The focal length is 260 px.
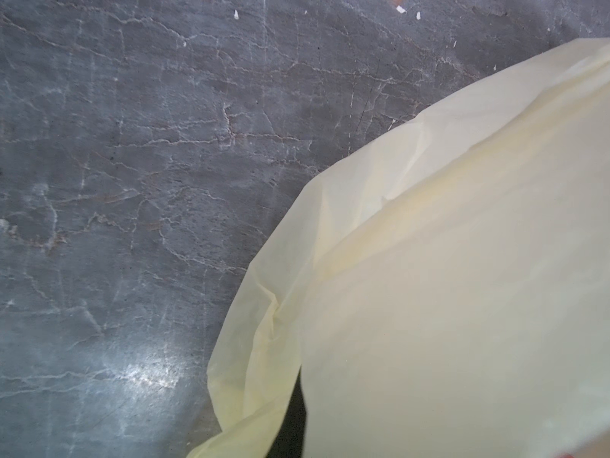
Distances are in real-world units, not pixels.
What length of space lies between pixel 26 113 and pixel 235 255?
4.23 inches

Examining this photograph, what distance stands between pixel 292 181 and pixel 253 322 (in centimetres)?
7.5

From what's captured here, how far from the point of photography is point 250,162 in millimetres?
141

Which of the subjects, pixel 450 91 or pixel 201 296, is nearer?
pixel 201 296

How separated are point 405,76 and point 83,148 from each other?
0.184 m

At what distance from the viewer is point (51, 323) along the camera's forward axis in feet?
0.398

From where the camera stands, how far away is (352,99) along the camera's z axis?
0.156m

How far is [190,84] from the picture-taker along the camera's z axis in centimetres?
13.5

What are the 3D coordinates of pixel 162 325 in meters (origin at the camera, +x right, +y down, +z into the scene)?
(-0.068, 0.043, 0.131)

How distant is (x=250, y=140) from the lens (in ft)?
0.464

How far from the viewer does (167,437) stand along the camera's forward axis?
13.1 centimetres

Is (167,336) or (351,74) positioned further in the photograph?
(351,74)

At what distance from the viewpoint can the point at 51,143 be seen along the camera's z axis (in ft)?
0.400

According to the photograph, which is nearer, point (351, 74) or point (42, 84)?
point (42, 84)

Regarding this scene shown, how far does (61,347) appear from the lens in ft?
0.401

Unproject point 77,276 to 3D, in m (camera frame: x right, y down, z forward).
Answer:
(-0.102, 0.020, 0.124)

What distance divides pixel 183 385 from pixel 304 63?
174 millimetres

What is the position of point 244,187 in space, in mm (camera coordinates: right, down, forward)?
(-32, -21, 140)

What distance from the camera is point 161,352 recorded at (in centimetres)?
13.1

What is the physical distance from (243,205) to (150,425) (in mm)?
106

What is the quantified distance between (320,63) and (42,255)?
165 millimetres
